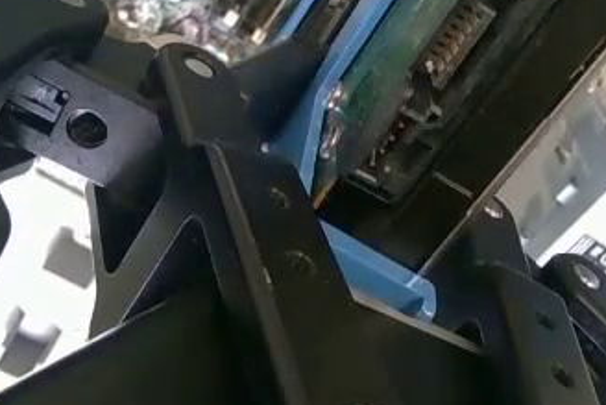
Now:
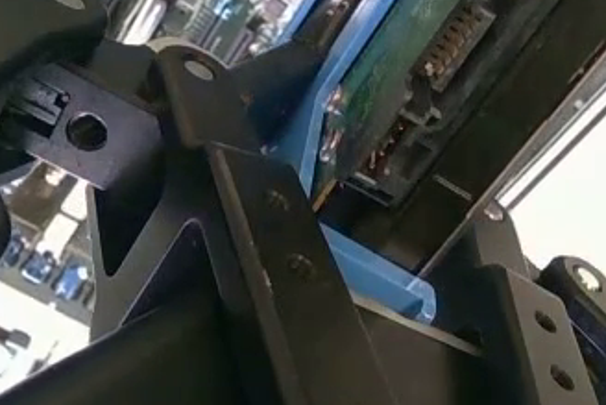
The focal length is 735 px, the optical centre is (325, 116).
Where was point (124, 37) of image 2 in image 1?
hidden
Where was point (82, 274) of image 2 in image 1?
hidden
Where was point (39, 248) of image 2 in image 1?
hidden
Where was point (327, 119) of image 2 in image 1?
moved
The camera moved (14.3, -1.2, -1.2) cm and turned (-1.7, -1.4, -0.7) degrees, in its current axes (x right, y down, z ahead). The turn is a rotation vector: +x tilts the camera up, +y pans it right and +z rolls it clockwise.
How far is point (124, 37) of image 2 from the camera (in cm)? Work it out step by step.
Same point in image 1: hidden, so can't triangulate
Estimated depth: about 47.8 cm
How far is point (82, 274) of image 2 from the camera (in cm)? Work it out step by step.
Same point in image 1: hidden, so can't triangulate
Estimated depth: about 42.5 cm
